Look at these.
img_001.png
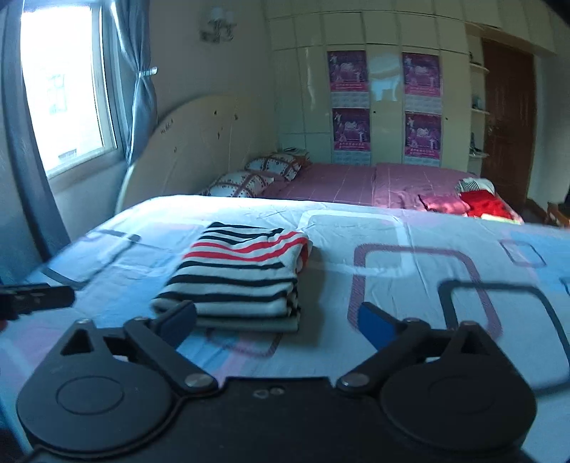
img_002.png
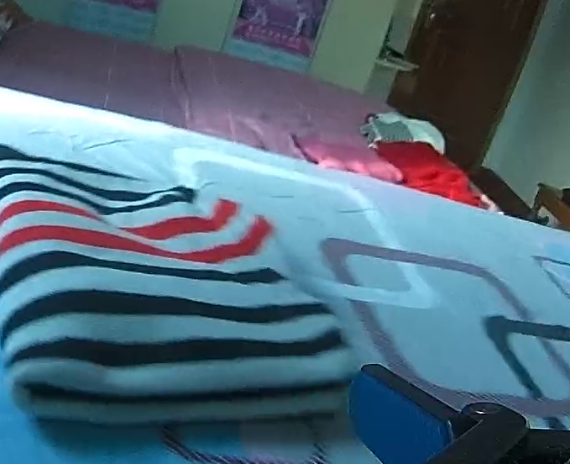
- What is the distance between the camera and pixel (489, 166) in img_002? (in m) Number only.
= 4.08
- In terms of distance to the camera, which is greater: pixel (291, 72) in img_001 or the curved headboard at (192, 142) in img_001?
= pixel (291, 72) in img_001
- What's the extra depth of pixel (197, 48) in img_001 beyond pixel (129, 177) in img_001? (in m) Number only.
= 0.29
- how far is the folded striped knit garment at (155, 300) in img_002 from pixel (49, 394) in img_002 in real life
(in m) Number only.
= 0.09
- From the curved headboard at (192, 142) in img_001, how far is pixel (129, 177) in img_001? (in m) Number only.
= 0.52
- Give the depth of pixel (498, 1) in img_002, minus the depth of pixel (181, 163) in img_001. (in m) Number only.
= 2.12
